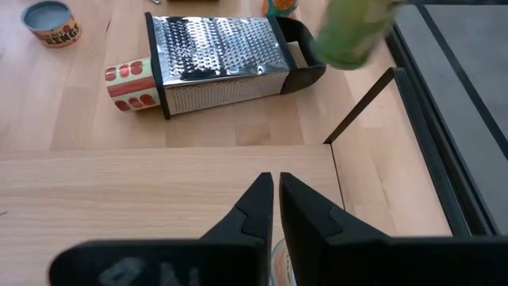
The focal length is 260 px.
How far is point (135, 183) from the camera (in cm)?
27.0
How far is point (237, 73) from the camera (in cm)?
32.5
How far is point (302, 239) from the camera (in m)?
0.072
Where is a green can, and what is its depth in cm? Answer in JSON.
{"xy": [359, 19], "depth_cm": 23.0}
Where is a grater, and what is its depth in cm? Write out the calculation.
Location: (221, 63)
Opposite edges: (117, 64), (324, 71)
Size in pixels = √((324 − 117)² + (71 − 64)²) = 207 px
True size ≈ 27.6 cm
Depth = focal length × true size / size in pixels = 260 × 27.6 / 207 = 34.7 cm
